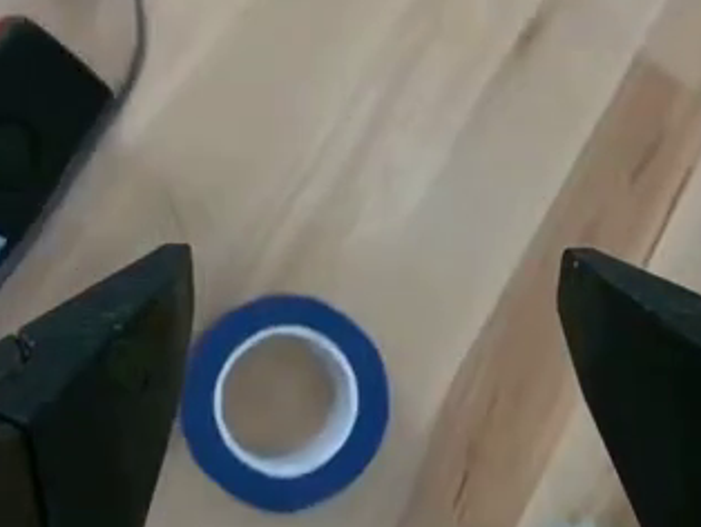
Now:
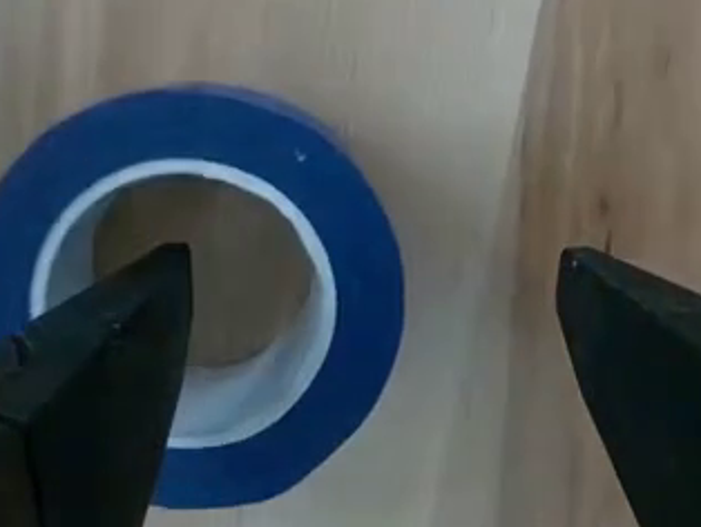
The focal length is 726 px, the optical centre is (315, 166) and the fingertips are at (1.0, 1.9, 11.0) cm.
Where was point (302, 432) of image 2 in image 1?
[327, 477]
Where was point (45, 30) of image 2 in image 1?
[256, 254]
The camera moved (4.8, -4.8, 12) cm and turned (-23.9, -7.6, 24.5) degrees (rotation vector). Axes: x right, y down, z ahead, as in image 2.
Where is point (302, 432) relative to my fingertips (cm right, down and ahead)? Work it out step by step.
Same point in image 1: (327, 477)
Lens distortion: small
Corrected for the turn = (327, 477) rotated by (23.9, 7.6, -24.5) degrees = (477, 117)
Parallax in y = 117 − 432 = -315 px
Pixels from centre = 117 − 166 = -49 px
Depth = (focal length × move down − pixels from centre × move ahead) / parallax = (726 × (-4.8) − (-49) × 12) / (-315) = (-3484.8 − (-588)) / (-315) = -2896.8 / (-315) = 9.2 cm
Right of the camera = (x − centre x) × depth / focal length = (302 − 315) × 9.2 / 726 = -0.2 cm
Down from the camera = (y − centre y) × depth / focal length = (432 − 166) × 9.2 / 726 = 3.4 cm
Offset = (right, down, depth) − fingertips = (-0.2, 3.4, 9.2) − (1.0, 1.9, 11.0) = (-1.2, 1.5, -1.8) cm
If I closed now, would that point be between the fingertips? yes
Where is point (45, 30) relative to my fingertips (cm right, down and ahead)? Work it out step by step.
Same point in image 1: (256, 254)
Lens distortion: small
Corrected for the turn = (256, 254) rotated by (23.9, 7.6, -24.5) degrees = (327, -50)
Parallax in x = 327 − 45 = 282 px
Pixels from centre = 327 − 315 = 12 px
Depth = (focal length × move right − pixels from centre × move ahead) / parallax = (726 × 4.8 − 12 × 12) / 282 = (3484.8 − 144) / 282 = 3340.8 / 282 = 11.8 cm
Right of the camera = (x − centre x) × depth / focal length = (45 − 315) × 11.8 / 726 = -4.4 cm
Down from the camera = (y − centre y) × depth / focal length = (30 − 166) × 11.8 / 726 = -2.2 cm
Offset = (right, down, depth) − fingertips = (-4.4, -2.2, 11.8) − (1.0, 1.9, 11.0) = (-5.4, -4.1, 0.8) cm
If I closed now, would that point be between the fingertips? no
